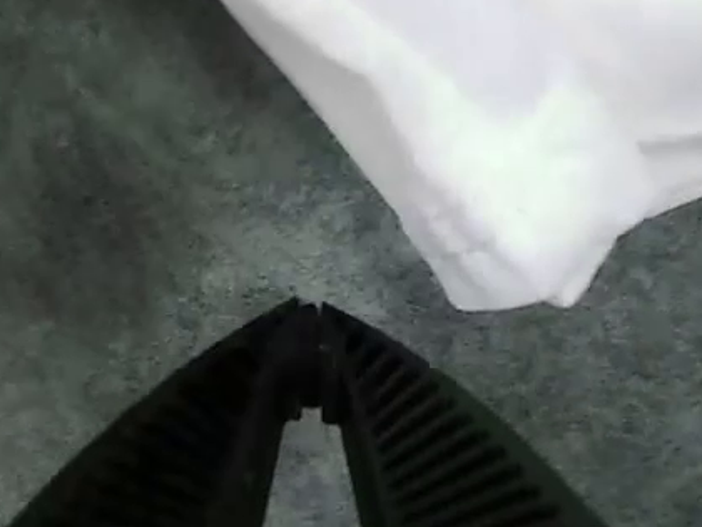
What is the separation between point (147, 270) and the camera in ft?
0.557

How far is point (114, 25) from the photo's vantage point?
14.3cm

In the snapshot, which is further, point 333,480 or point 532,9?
point 333,480

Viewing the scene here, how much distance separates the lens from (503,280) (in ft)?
0.426

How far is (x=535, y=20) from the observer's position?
0.126 meters

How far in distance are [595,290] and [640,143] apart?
0.036 m

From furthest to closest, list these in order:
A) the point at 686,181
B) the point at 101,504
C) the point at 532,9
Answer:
the point at 686,181
the point at 532,9
the point at 101,504

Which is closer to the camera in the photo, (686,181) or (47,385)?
(686,181)

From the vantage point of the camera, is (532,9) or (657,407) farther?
(657,407)

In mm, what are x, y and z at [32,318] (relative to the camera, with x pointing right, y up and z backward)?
(-73, -13, -177)

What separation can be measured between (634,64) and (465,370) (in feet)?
0.256

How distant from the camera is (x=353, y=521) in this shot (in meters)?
0.204

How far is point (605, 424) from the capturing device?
0.597ft

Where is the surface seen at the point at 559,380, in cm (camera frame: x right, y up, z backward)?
(4.8, -2.7, -17.6)

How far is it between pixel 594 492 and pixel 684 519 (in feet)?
0.083

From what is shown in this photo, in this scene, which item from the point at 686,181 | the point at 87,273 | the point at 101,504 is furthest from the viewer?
the point at 87,273

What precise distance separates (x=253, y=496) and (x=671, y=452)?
0.123 metres

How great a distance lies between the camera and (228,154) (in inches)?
6.09

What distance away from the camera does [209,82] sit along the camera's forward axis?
0.147 meters

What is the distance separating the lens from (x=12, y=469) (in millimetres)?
201

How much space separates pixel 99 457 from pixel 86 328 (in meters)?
0.088

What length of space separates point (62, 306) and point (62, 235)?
0.74 inches

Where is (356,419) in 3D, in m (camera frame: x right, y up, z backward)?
(0.001, -0.022, -0.108)
